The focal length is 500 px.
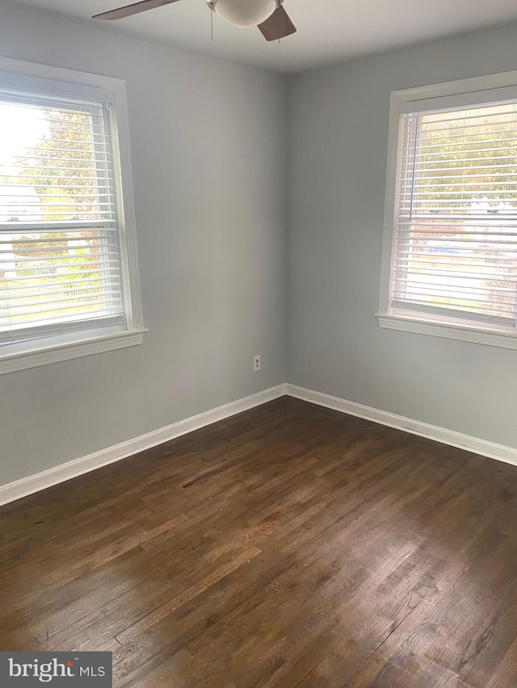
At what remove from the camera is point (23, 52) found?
2.52 meters

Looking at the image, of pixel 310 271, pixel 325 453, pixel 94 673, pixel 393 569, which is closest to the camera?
pixel 94 673

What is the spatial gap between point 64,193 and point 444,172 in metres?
2.30

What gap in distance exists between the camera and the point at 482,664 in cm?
179

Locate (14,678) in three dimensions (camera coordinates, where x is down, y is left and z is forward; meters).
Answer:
(1.14, 0.83, 1.71)

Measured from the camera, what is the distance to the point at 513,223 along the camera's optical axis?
2.96 meters

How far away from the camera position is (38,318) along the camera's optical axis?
2.83m

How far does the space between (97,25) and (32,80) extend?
0.50 meters

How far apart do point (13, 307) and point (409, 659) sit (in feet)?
8.06

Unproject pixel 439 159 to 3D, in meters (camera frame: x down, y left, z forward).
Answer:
(-1.17, -1.14, 3.19)

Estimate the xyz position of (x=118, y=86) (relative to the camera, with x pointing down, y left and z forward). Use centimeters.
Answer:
(-149, 81, 290)

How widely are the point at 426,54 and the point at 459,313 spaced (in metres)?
1.63

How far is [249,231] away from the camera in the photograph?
12.6 feet

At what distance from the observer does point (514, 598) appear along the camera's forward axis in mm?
2084

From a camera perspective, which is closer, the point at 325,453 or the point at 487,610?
the point at 487,610

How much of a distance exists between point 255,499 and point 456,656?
1257mm

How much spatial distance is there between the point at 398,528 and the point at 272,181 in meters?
2.67

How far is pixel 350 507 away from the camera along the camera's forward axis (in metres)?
2.72

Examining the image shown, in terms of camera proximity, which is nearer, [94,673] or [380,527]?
[94,673]

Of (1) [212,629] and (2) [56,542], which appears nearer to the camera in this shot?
(1) [212,629]

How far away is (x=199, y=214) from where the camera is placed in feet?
11.3

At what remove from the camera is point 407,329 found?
11.6 feet

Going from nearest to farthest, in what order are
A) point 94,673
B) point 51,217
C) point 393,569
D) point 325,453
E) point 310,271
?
1. point 94,673
2. point 393,569
3. point 51,217
4. point 325,453
5. point 310,271
